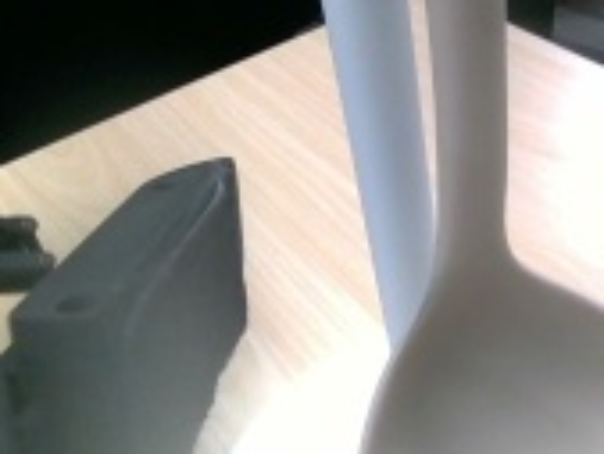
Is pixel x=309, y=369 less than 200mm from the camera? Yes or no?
No
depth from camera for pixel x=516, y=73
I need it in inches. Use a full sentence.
Relative to the camera, pixel x=516, y=73 sits at a depth of 23.0in.
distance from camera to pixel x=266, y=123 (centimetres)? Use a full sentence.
The range from the camera to pixel x=266, y=123 is 58.8cm.
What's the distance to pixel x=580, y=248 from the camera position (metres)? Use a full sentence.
The distance from the camera to pixel x=580, y=248 is 0.431m.
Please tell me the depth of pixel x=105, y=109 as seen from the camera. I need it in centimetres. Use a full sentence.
Relative to the camera, pixel x=105, y=109 sits at a depth of 105.3cm.
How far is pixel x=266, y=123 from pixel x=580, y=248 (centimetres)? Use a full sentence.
The distance of pixel x=266, y=123 from pixel x=580, y=248 is about 25.9cm.
